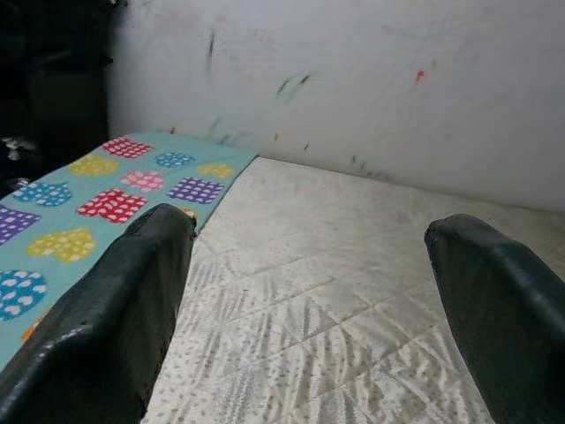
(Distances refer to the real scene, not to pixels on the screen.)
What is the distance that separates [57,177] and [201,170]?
0.39 metres

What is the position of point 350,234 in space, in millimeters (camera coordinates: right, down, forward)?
(175, 71, 929)

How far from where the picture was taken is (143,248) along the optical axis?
7.1cm

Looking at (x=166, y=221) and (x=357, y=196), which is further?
(x=357, y=196)

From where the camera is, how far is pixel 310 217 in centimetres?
97.7

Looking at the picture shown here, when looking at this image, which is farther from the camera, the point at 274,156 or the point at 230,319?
the point at 274,156

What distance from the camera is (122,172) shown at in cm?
101.8

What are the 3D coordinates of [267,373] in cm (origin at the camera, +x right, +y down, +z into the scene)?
(-2.2, 24.8, 53.4)

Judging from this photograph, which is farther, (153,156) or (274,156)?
(274,156)

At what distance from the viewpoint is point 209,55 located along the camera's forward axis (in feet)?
4.05

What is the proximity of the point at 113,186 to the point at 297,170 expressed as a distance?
0.60 metres

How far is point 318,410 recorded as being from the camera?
1.620 ft

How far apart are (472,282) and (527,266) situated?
0.01 metres

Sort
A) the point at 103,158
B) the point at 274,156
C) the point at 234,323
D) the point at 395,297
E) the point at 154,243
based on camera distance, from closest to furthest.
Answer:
the point at 154,243 → the point at 234,323 → the point at 395,297 → the point at 103,158 → the point at 274,156

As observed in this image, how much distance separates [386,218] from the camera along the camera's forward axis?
104.6 centimetres

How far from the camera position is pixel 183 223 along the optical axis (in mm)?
93

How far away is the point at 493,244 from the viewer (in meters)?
0.08

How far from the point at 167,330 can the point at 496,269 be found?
0.238ft

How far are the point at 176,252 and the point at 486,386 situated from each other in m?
0.07

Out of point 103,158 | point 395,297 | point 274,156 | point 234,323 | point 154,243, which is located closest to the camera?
point 154,243

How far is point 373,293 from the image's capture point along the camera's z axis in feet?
2.42

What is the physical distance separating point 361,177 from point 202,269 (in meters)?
0.77

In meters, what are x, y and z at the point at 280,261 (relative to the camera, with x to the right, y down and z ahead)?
(-0.005, 0.118, 0.783)
